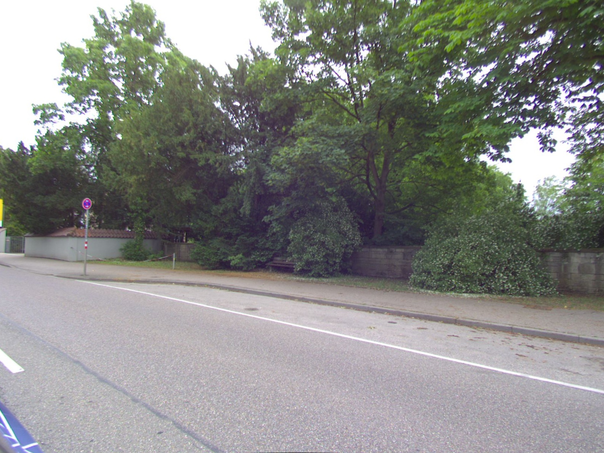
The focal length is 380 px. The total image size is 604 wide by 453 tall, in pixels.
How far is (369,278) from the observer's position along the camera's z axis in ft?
50.3

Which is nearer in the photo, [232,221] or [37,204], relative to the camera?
[232,221]

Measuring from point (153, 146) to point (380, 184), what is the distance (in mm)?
9915

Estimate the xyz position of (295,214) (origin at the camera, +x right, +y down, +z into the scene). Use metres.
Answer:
(-0.30, -0.51, 17.12)

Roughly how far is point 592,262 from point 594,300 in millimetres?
2020

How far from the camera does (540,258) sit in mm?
11118

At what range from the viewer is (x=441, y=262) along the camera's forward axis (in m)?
11.3

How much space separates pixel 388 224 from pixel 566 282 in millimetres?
6790

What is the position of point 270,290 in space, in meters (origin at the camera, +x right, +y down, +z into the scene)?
(-0.97, 1.89, 11.57)

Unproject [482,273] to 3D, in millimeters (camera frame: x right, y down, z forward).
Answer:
(5054, 1269, 10621)

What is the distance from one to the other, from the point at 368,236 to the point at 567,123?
996cm

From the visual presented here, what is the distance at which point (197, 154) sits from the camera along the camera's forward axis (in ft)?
53.7

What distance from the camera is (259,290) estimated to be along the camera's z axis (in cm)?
1149

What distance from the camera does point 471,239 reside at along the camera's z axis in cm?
1110

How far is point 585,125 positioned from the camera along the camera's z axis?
45.3 feet

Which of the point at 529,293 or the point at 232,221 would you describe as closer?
the point at 529,293

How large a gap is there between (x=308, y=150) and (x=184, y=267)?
12236mm

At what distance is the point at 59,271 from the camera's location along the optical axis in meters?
17.0

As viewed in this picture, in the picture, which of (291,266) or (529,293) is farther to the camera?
(291,266)

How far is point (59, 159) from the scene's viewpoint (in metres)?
22.0

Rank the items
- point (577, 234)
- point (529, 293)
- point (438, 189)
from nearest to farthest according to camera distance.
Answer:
point (529, 293), point (577, 234), point (438, 189)

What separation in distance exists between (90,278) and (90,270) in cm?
471

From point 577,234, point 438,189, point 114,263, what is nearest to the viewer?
point 577,234
